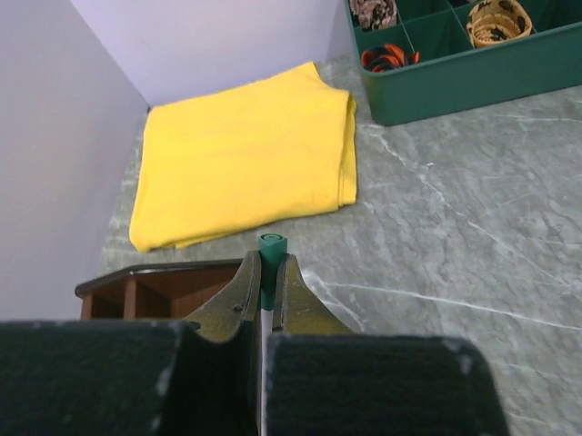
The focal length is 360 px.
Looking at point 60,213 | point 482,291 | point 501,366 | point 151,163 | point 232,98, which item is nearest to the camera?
point 501,366

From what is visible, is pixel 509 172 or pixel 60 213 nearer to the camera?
pixel 509 172

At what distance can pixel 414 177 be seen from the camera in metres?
0.390

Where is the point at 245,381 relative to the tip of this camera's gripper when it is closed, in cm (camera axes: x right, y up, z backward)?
(-0.2, -1.1, 8.5)

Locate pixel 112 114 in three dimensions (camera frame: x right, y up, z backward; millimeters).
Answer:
(-276, 164, -550)

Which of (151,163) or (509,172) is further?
(151,163)

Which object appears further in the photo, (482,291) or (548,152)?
(548,152)

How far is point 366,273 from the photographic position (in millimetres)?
344

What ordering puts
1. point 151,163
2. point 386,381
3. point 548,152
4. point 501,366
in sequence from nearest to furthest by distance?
point 386,381
point 501,366
point 548,152
point 151,163

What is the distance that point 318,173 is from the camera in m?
0.385

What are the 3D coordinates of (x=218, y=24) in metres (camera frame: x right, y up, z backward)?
(-0.110, 0.303, -0.547)

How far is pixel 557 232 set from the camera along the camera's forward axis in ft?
1.028

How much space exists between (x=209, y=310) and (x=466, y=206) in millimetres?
331

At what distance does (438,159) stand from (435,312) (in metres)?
0.176

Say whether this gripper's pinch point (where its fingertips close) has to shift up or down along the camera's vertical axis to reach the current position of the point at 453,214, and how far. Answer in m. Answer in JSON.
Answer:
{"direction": "up", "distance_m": 0.023}

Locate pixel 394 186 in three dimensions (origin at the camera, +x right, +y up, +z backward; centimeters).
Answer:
(11.5, 3.7, -39.1)

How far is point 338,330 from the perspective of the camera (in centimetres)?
7.6

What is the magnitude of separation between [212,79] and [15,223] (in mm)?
388

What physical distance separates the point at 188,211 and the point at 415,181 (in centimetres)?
25.9

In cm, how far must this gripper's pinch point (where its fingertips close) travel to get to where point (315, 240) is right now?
23.6

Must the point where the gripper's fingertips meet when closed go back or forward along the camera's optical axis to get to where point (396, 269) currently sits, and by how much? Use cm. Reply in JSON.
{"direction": "forward", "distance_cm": 18.9}

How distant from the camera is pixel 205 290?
28.1 centimetres

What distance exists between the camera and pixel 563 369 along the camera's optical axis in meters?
0.259

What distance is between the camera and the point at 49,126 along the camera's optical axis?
42.9cm

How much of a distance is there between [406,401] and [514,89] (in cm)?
46.5

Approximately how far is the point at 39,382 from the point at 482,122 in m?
0.462

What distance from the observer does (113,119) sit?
1.804 feet
